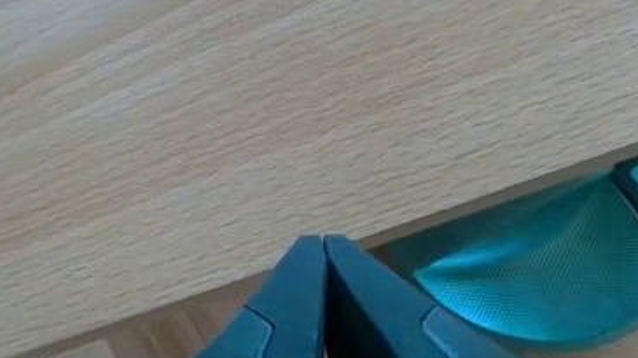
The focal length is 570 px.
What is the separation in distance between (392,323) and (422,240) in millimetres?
188

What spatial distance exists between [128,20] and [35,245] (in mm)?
76

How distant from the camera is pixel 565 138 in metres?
0.139

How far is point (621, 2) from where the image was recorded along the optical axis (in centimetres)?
15.2

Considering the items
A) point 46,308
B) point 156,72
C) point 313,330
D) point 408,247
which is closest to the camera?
point 313,330

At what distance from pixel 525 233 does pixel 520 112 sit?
0.425 ft

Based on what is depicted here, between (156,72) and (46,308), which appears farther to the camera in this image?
(156,72)

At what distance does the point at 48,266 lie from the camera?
0.478ft

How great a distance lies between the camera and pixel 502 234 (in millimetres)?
259

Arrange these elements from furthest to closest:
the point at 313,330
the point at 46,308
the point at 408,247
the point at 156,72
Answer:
the point at 408,247 → the point at 156,72 → the point at 46,308 → the point at 313,330

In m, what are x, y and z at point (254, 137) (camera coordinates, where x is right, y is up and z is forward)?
(-0.018, 0.011, 0.151)

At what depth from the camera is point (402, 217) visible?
0.137 meters

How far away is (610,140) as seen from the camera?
0.137 meters

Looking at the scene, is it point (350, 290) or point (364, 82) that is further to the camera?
point (364, 82)

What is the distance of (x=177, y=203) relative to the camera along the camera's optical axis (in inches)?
5.79

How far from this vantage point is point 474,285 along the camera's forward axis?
0.253 metres

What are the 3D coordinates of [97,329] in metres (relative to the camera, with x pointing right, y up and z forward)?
(-0.055, -0.037, 0.137)

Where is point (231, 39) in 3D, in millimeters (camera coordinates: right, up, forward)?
(-26, 42, 166)

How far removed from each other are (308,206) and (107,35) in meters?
0.090

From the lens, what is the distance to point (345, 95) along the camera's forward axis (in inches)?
6.00

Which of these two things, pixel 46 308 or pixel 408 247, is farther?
pixel 408 247

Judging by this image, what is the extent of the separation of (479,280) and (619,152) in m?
0.127
